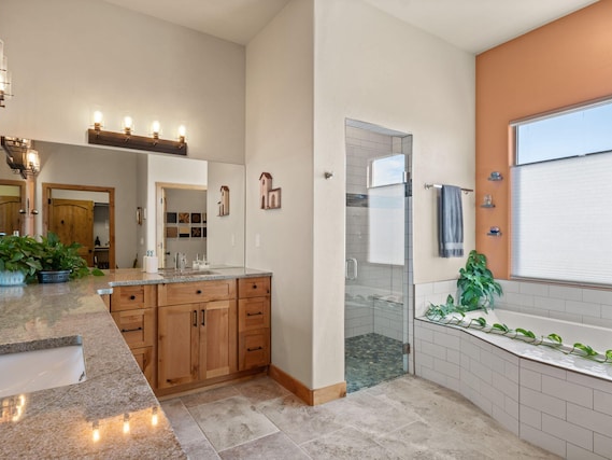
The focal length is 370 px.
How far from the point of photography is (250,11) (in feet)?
10.2

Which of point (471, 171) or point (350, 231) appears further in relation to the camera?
point (471, 171)

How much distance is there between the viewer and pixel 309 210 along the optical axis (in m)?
2.80

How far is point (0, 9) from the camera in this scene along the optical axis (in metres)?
2.69

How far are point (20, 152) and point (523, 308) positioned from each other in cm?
433

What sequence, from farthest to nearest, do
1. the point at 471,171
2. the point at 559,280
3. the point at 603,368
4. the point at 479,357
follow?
the point at 471,171, the point at 559,280, the point at 479,357, the point at 603,368

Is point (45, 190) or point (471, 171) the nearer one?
point (45, 190)

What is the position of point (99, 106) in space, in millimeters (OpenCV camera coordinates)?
(-1642, -986, 3043)

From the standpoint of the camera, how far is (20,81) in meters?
2.76

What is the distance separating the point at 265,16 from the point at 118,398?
10.7 feet

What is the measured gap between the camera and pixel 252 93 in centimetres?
360

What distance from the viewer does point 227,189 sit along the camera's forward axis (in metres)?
3.60

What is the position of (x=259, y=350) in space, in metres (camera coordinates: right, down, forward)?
(-0.40, 1.04, 3.24)

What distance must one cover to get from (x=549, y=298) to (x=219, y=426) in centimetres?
292

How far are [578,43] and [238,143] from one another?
3.09m

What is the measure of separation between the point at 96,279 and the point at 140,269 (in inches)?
19.8

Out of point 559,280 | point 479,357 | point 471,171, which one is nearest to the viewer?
point 479,357

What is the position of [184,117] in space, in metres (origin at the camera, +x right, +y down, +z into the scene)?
(-1.09, -1.01, 3.41)

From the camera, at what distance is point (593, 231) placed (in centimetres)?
300

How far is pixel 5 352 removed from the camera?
112 centimetres

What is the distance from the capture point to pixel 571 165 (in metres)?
3.14

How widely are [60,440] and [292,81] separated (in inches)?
112

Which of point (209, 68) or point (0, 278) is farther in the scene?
point (209, 68)
